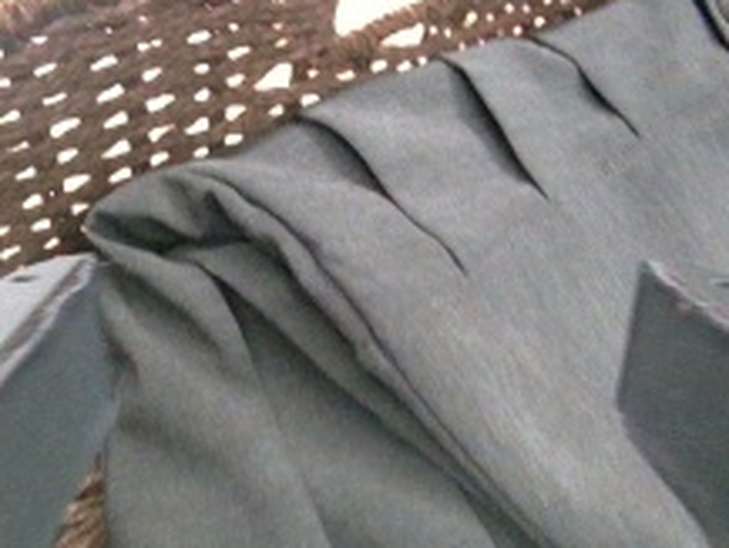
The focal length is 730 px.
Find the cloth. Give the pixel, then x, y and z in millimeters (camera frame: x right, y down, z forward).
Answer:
(478,297), at (32, 7, 211)

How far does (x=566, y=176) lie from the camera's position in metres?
0.251

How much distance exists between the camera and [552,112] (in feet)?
0.869

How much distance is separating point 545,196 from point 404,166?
4.8cm

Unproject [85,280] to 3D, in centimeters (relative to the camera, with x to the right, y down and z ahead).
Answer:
(-3.7, 0.1, 9.6)

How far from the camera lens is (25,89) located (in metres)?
0.177

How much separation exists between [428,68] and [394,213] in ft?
0.226

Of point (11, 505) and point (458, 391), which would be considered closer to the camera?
point (11, 505)

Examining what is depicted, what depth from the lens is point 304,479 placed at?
19.1 centimetres

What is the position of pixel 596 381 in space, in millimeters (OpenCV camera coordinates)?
(64, 30, 207)

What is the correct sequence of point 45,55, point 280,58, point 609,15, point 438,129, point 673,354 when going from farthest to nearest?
point 609,15, point 438,129, point 280,58, point 45,55, point 673,354

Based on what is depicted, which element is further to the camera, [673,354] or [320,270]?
[320,270]

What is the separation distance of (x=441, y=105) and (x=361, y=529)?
0.471 ft

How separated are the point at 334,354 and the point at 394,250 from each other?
34mm

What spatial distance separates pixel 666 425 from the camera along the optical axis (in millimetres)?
97

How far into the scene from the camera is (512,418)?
189 mm

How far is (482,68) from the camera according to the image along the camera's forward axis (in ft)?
0.865

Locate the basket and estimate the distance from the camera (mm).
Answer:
[28, 126], 185 mm

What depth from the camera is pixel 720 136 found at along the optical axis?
0.265 m
